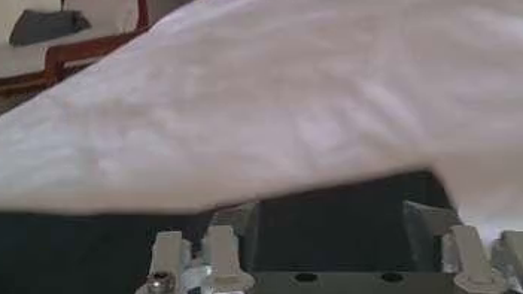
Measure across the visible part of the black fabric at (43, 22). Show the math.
Real span ≈ 44.6 cm
Edges: (13, 30), (82, 14)
Span in the image = √((82 - 13)² + (30 - 14)²) = 71 px
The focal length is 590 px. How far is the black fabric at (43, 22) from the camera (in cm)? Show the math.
Distance = focal length × real span / span in the image = 590 × 44.6 / 71 = 370.6 cm
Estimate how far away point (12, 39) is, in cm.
380.0
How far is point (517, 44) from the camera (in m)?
0.714
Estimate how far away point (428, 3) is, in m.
1.017
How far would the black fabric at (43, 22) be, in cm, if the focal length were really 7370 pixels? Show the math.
Distance = focal length × real span / span in the image = 7370 × 44.6 / 71 = 4629.6 cm
